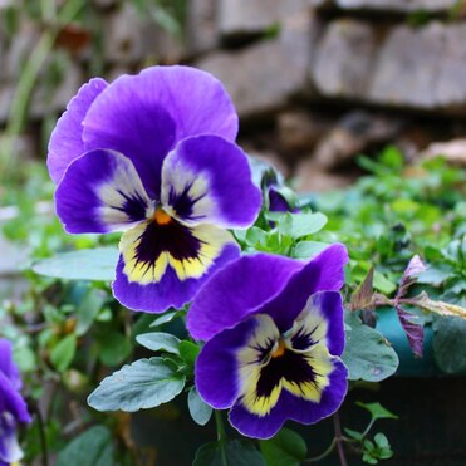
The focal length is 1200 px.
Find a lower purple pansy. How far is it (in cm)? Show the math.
Pixel: (273, 341)
Edge pixels: (253, 436), (290, 260)
Apparent span = sqrt((290 - 253)^2 + (436 - 260)^2) = 180 px
True span ≈ 4.8 cm
Distance = focal length * true span / apparent span = 1200 * 4.8 / 180 = 32.0 cm
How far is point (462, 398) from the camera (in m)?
0.374
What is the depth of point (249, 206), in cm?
31.8
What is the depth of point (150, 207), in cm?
33.2
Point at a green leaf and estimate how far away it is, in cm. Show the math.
Pixel: (138, 387)
Edge pixels: (88, 400), (182, 374)
Apparent span = sqrt((182 - 88)^2 + (400 - 374)^2) = 98 px
True span ≈ 2.7 cm
Distance = focal length * true span / apparent span = 1200 * 2.7 / 98 = 33.1 cm
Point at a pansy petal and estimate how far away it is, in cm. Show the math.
Pixel: (157, 116)
Edge pixels: (83, 136), (229, 97)
Apparent span = sqrt((229 - 83)^2 + (136 - 97)^2) = 151 px
True span ≈ 4.1 cm
Distance = focal length * true span / apparent span = 1200 * 4.1 / 151 = 32.6 cm
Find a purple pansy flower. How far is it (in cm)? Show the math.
Pixel: (155, 178)
Edge pixels: (127, 75), (185, 302)
Apparent span = sqrt((185 - 127)^2 + (302 - 75)^2) = 234 px
True span ≈ 6.4 cm
Distance = focal length * true span / apparent span = 1200 * 6.4 / 234 = 32.8 cm
